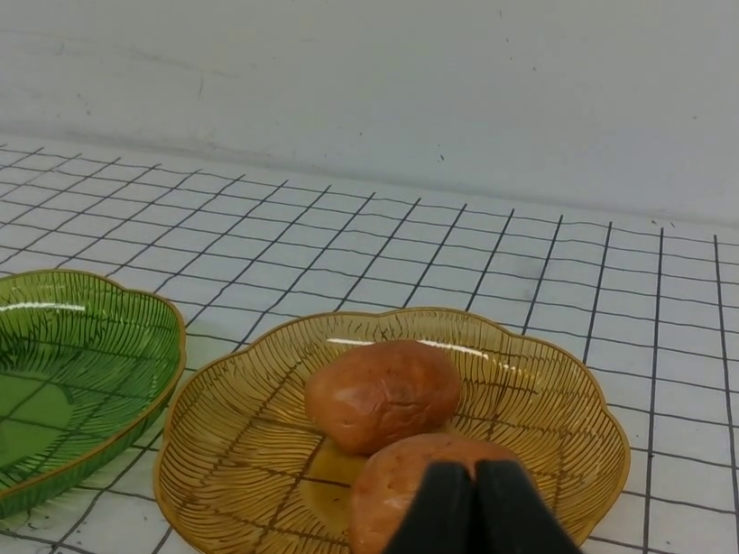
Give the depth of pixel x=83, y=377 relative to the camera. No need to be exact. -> About 0.57 metres
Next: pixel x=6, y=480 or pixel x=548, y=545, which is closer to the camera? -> Pixel x=548, y=545
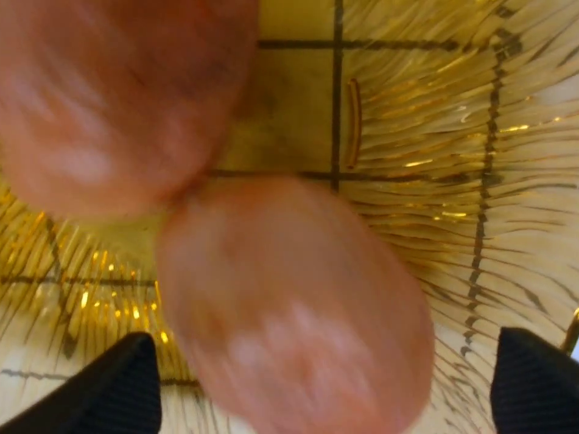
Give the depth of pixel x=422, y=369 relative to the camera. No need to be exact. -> About 0.13 metres
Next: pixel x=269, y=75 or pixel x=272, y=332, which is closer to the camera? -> Pixel x=272, y=332
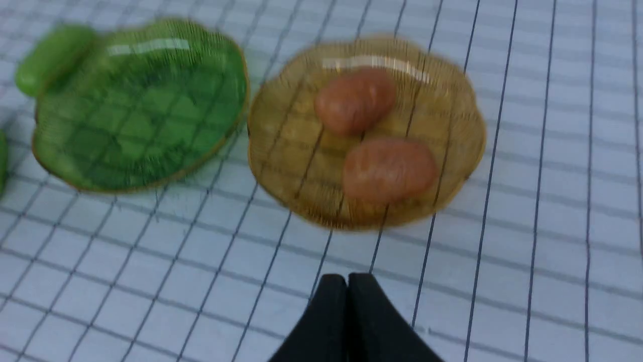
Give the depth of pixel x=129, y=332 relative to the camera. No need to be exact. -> About 0.43 metres
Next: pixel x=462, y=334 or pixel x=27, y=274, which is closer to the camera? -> Pixel x=462, y=334
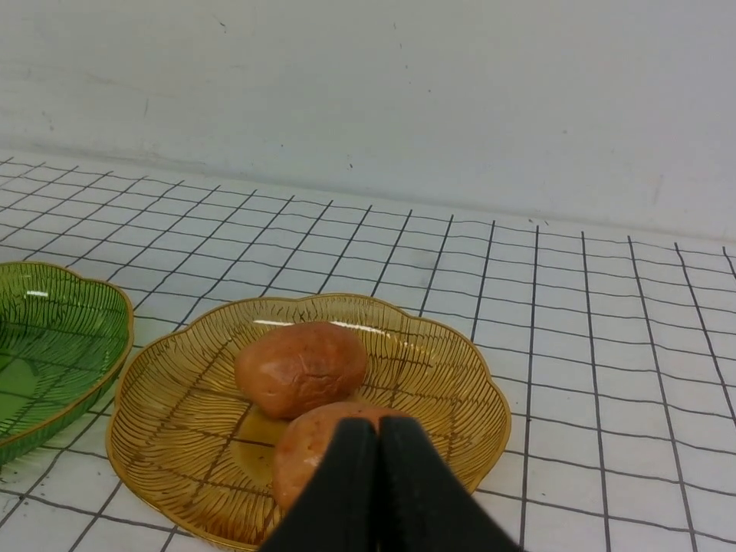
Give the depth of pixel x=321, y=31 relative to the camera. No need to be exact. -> About 0.78 metres
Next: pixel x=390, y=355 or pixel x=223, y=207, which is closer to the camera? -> Pixel x=390, y=355
